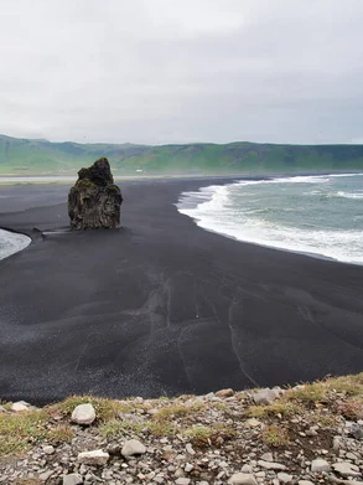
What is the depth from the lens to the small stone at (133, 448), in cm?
545.3
